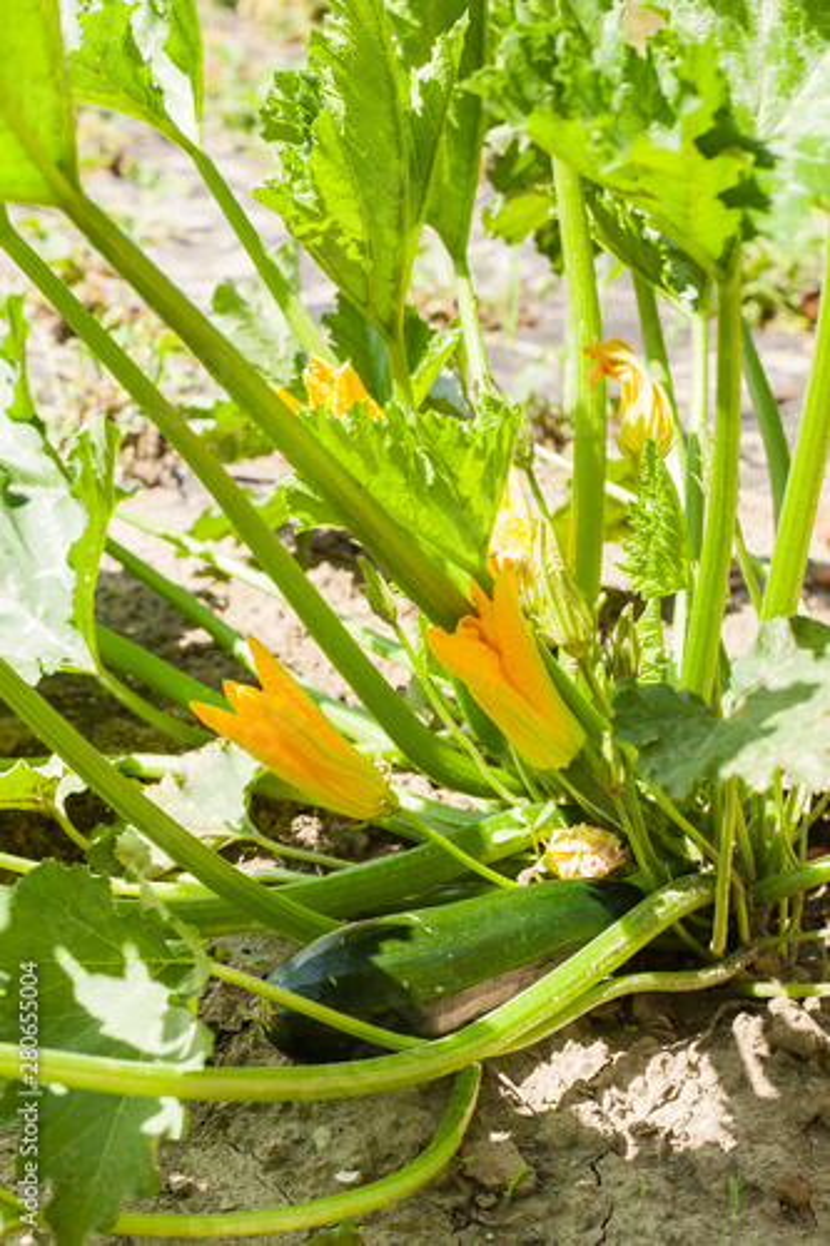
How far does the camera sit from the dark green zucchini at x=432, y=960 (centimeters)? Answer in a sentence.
The distance between the lens and the dark green zucchini at x=432, y=960 is 93.6 cm.
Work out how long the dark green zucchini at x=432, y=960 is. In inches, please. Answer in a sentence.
The maximum extent of the dark green zucchini at x=432, y=960 is roughly 7.5 in.
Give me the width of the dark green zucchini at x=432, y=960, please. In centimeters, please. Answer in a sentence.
Width-wise, the dark green zucchini at x=432, y=960 comes in at 5.7 cm.
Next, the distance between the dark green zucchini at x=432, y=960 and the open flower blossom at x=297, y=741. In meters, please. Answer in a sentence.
Measured in 3D, the distance from the dark green zucchini at x=432, y=960 to the open flower blossom at x=297, y=741 is 0.131 m.
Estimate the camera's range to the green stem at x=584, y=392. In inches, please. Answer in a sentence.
The estimated depth of the green stem at x=584, y=392 from the camera is 40.0 in.
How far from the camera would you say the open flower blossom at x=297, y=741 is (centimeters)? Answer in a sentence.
From where the picture was taken, the open flower blossom at x=297, y=741 is about 89.6 cm away.
